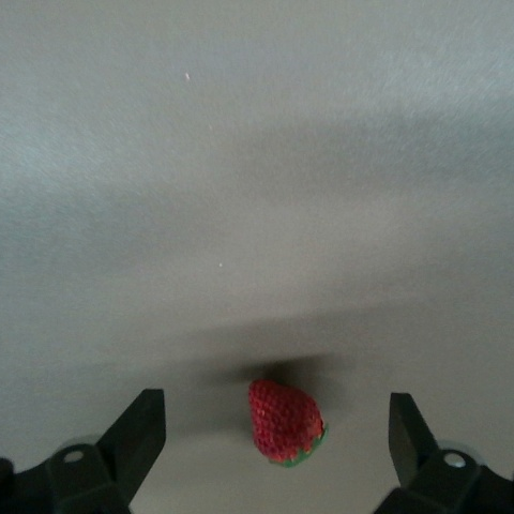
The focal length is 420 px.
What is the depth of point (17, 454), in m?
0.182
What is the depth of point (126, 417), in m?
0.129
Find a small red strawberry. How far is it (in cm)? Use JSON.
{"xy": [284, 421], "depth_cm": 17.1}
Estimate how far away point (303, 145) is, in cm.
16.5
